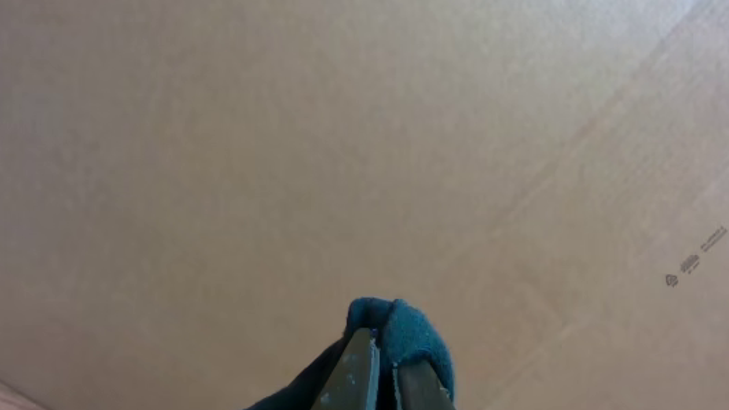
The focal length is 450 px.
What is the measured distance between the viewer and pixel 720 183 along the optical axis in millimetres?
405

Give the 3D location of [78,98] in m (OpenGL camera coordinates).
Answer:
(-0.236, 0.089, -0.377)

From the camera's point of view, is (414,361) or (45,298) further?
(45,298)

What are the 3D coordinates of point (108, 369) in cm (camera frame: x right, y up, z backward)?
(-25.0, -16.1, -45.0)

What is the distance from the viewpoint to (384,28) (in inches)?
14.24

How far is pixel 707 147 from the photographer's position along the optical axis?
1.296 feet

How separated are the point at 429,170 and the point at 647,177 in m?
0.208

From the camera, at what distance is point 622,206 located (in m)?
0.410

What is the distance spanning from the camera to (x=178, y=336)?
0.439 m

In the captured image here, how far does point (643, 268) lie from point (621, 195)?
8.3 cm

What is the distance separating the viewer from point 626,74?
1.229 ft

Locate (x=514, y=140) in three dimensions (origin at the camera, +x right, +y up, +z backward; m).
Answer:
(0.134, 0.057, -0.388)

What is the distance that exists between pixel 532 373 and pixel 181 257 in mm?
367

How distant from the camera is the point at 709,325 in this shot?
1.463 feet

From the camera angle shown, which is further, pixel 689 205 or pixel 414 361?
pixel 689 205

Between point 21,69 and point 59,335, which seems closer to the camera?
point 21,69

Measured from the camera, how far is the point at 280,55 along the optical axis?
0.367 metres

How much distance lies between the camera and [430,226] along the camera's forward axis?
0.410 m

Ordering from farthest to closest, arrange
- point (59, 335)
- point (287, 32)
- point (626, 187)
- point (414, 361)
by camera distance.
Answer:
point (59, 335) > point (626, 187) > point (287, 32) > point (414, 361)

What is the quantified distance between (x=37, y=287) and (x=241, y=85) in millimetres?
271

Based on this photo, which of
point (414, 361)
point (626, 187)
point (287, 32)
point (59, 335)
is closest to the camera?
point (414, 361)

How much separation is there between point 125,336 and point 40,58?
0.257 m

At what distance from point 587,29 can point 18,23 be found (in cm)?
46.4
